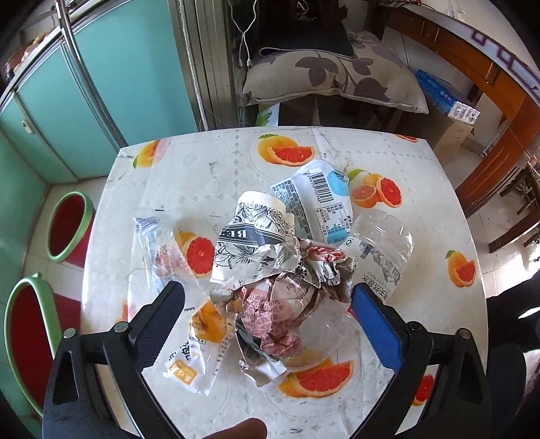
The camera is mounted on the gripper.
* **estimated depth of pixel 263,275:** 10 centimeters
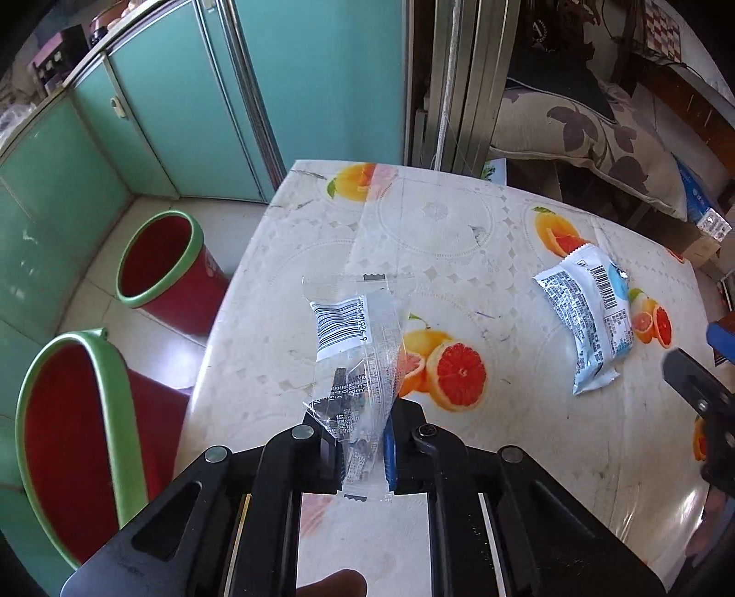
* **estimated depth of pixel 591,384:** 13 centimeters
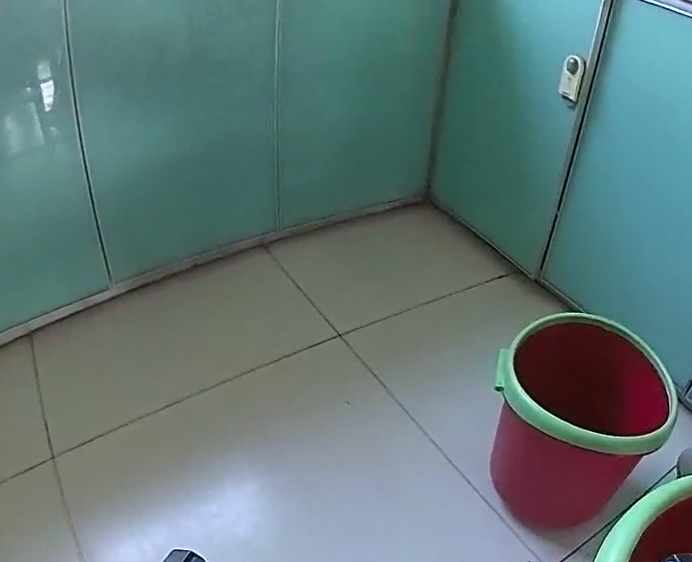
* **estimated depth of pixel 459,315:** 115 centimeters
